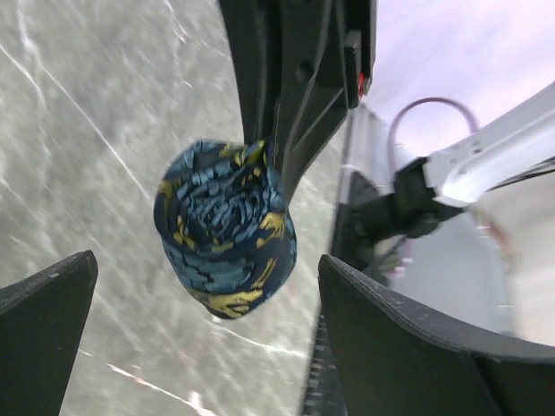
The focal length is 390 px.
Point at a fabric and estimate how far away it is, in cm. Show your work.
Location: (223, 224)
Edges: (202, 141), (246, 313)
Size in pixels = sqrt((246 - 202)**2 + (313 - 141)**2) = 178 px
Physical size ~ 9.2 cm
Distance from the camera = focal length * physical size / size in pixels = 390 * 9.2 / 178 = 20.2 cm
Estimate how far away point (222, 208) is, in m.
0.195
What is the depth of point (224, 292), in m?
0.181
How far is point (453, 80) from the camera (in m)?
0.669
